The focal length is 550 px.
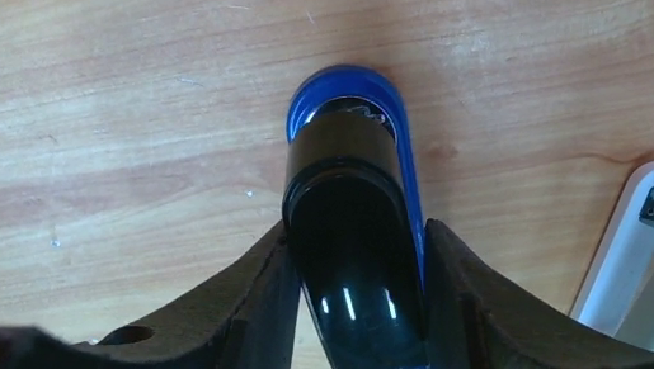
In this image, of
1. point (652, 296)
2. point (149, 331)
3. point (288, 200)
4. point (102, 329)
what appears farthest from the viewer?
point (102, 329)

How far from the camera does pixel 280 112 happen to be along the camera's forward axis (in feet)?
0.561

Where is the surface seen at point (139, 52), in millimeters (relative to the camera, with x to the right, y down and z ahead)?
(-56, -40, 166)

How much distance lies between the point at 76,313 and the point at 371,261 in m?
0.129

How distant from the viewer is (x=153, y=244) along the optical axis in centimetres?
19.0

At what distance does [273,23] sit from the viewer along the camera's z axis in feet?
0.529

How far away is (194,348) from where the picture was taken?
0.066m

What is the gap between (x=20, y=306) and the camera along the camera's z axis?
20.1cm

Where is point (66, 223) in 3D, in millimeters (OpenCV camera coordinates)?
(-86, 13, 189)

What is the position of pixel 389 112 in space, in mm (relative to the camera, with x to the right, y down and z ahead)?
(18, -21, 154)

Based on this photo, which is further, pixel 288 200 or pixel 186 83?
pixel 186 83

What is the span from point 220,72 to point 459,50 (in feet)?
0.237

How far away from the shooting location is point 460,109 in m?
0.168

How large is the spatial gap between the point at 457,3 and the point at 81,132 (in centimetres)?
12.2

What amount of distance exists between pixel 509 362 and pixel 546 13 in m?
0.126

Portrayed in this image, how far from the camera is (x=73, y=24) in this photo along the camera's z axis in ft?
0.539

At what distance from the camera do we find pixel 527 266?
7.36 inches

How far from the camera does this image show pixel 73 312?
0.201m

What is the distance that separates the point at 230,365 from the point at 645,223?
5.99 inches

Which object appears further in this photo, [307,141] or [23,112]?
[23,112]

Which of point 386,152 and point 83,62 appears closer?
point 386,152

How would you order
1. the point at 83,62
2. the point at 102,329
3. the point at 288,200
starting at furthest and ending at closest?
the point at 102,329 > the point at 83,62 > the point at 288,200
